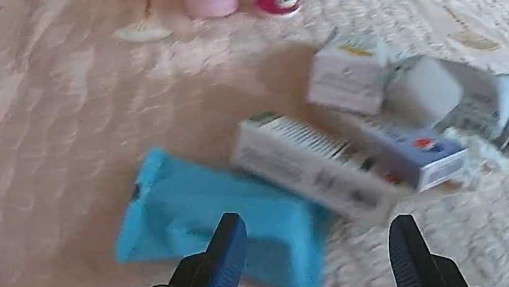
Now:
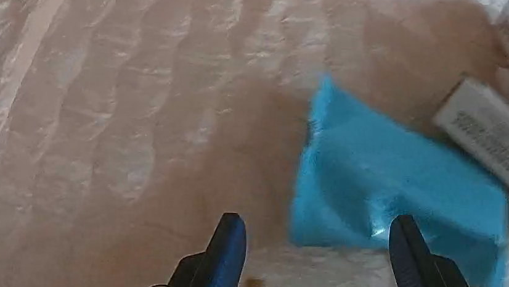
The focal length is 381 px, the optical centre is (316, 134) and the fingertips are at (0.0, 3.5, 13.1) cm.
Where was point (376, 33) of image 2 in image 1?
[211, 101]
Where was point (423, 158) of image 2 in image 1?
[223, 190]
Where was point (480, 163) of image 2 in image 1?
[273, 183]
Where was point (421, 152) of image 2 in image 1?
[223, 186]
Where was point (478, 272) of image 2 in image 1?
[274, 267]
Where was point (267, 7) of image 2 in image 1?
[129, 105]
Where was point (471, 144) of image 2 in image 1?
[262, 170]
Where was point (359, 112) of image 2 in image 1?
[180, 169]
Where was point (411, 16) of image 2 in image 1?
[244, 77]
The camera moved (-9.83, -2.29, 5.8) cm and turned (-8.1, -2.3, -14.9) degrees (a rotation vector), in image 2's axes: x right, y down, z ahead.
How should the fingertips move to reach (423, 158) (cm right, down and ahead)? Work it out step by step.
Match in image 1: (223, 190)
Lens distortion: small
Corrected for the turn = (223, 190) rotated by (8.1, 2.3, 14.9) degrees = (235, 113)
Disparity in x = 235 - 423 = -188 px
Pixels from centre = 235 - 316 = -81 px
Depth = (focal length · move right - pixels from centre · move ahead) / disparity = (381 · (-9.83) - (-81) · 5.8) / (-188) = (-3745.23 - (-469.8)) / (-188) = -3275.43 / (-188) = 17.4 cm
Right of the camera = (x - centre x) · depth / focal length = (423 - 316) · 17.4 / 381 = 4.9 cm
Down from the camera = (y - centre y) · depth / focal length = (158 - 134) · 17.4 / 381 = 1.1 cm
Offset = (right, down, depth) - fingertips = (4.9, 1.1, 17.4) - (0.0, 3.5, 13.1) = (4.9, -2.4, 4.3) cm
Would the fingertips close on that exact spot? no
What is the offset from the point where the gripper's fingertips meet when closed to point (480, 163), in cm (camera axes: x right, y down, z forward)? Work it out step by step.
Match in image 1: (273, 183)
Lens distortion: large, but it has little effect on this depth
Corrected for the turn = (273, 183) rotated by (8.1, 2.3, 14.9) degrees = (284, 119)
Disparity in x = 284 - 480 = -196 px
Pixels from centre = 284 - 316 = -32 px
Depth = (focal length · move right - pixels from centre · move ahead) / disparity = (381 · (-9.83) - (-32) · 5.8) / (-196) = (-3745.23 - (-185.6)) / (-196) = -3559.63 / (-196) = 18.2 cm
Right of the camera ≈ 8.4 cm
Down from the camera ≈ 1.5 cm
Offset = (right, down, depth) - fingertips = (8.4, 1.5, 18.2) - (0.0, 3.5, 13.1) = (8.4, -2.0, 5.1) cm
Would the fingertips close on that exact spot? no
